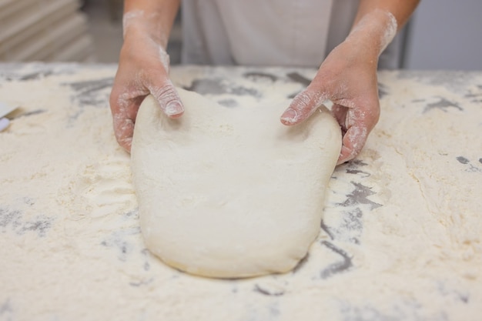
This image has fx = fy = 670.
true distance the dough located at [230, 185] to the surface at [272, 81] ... 401 mm.
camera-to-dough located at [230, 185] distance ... 874 mm.
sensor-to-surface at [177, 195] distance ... 865 mm.
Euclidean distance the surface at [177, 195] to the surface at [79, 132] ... 289 mm.
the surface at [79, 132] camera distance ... 1074 mm.
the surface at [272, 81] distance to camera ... 1226 mm.
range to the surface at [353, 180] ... 946 mm.
